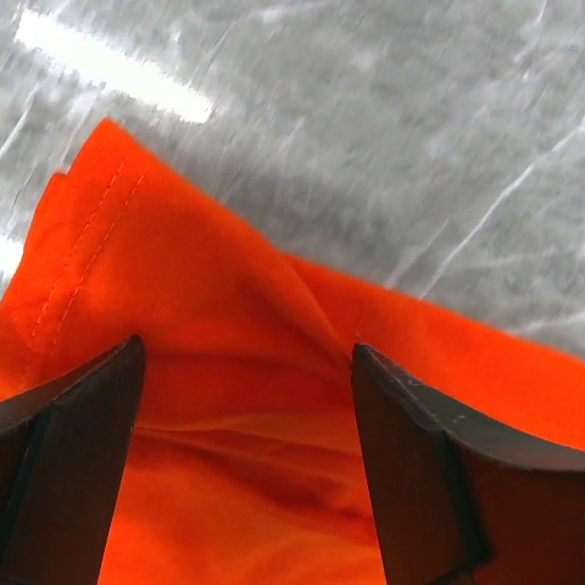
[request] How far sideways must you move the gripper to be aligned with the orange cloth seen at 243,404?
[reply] 0.2 cm to the left
